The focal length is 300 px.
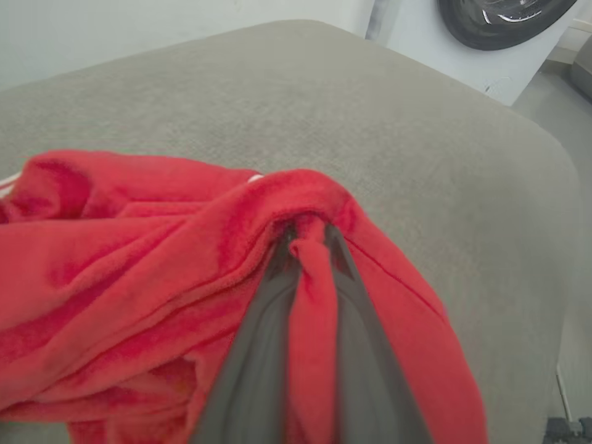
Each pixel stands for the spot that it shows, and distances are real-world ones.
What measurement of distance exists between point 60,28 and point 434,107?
0.498 metres

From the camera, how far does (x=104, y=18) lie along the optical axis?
429mm

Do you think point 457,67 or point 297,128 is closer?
point 297,128

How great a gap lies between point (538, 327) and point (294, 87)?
292 mm

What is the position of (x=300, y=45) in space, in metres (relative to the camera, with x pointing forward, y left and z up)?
(0.382, -0.005, 0.230)

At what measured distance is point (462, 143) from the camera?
295 millimetres

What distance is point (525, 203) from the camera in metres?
0.259

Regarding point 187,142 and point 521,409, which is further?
point 187,142

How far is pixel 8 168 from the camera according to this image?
19.4 cm

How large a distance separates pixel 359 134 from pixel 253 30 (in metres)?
0.246

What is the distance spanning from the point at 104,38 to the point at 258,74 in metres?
0.303

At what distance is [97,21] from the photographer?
0.426 meters

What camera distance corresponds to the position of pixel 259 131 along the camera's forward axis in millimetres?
247

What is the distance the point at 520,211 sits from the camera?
0.826 feet

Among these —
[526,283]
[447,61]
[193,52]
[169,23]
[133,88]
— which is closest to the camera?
[526,283]

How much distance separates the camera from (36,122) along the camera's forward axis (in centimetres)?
22.6

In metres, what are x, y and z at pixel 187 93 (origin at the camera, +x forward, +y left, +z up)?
(0.270, 0.097, 0.115)

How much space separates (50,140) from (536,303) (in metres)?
0.363

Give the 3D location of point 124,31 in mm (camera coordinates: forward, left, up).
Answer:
(457, 261, 291)

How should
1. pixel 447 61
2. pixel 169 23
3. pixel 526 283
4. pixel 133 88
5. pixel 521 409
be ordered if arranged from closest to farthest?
1. pixel 521 409
2. pixel 526 283
3. pixel 133 88
4. pixel 169 23
5. pixel 447 61

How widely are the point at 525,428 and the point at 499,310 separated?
0.069 metres

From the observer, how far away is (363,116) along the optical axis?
29.0 centimetres
